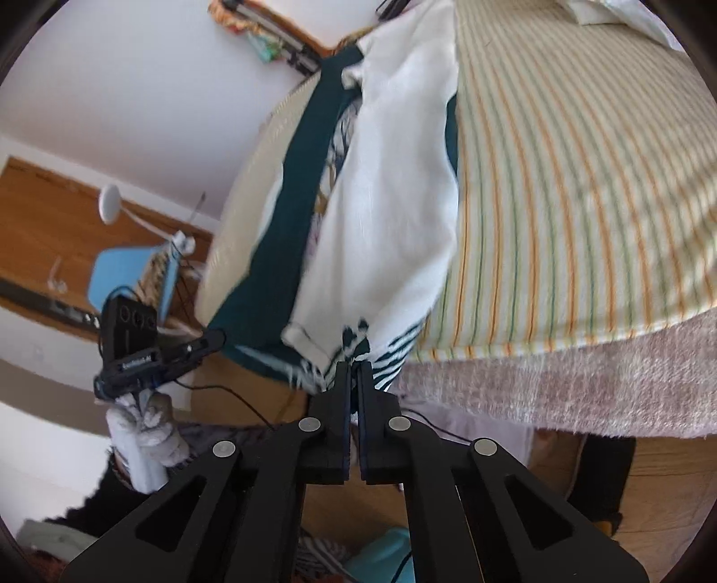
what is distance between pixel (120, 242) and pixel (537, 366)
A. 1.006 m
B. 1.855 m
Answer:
B
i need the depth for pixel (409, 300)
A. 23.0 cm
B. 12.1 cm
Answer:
B
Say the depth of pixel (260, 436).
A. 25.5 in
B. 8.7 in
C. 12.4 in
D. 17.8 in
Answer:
D
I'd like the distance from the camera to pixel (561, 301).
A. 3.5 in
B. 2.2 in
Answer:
A
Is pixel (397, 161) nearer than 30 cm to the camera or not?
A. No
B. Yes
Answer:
B
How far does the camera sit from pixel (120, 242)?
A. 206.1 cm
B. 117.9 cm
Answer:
B
